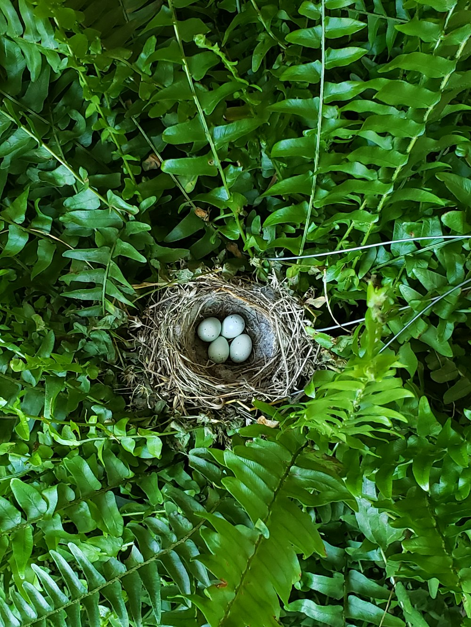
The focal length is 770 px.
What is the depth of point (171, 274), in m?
0.50
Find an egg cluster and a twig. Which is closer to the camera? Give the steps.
Egg cluster: pixel (223, 337), depth ≈ 57.7 cm
Twig: pixel (327, 299), depth ≈ 48.0 cm
Compare the depths: 48.0 < 57.7
Closer: twig
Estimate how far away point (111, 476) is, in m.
0.45
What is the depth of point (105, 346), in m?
0.49
